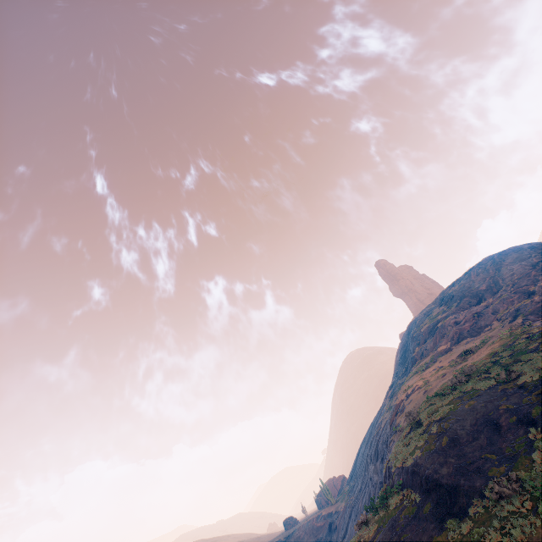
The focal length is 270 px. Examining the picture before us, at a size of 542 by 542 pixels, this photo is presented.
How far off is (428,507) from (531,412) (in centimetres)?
667

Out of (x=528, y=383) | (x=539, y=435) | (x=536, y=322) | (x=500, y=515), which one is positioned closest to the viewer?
(x=500, y=515)

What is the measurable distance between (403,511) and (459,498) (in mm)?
2790

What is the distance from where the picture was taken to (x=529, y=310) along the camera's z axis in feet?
98.5

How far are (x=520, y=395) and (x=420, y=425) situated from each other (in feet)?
19.7

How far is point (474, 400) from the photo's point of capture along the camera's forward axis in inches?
627

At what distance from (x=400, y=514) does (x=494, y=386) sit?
9.32 m

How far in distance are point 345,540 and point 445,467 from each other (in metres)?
32.7

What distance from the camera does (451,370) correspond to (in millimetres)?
26672

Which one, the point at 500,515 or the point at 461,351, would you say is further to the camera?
the point at 461,351

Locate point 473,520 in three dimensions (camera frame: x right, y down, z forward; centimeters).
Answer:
(781, 960, 1043)

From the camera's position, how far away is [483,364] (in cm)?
2083

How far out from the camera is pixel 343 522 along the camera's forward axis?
1553 inches

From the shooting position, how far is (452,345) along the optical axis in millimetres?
35969

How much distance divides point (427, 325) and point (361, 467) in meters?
26.7

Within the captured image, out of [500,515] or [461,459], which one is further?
[461,459]

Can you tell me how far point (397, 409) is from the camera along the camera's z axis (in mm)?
28219

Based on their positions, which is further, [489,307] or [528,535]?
[489,307]

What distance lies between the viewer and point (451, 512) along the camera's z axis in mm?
11414

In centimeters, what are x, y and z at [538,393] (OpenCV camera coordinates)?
(1356, 621, 1375)

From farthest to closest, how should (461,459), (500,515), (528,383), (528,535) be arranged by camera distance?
(528,383)
(461,459)
(500,515)
(528,535)

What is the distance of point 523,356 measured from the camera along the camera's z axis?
18125 mm

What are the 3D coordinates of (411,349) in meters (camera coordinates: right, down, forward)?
(26.51, 14.81, 51.25)
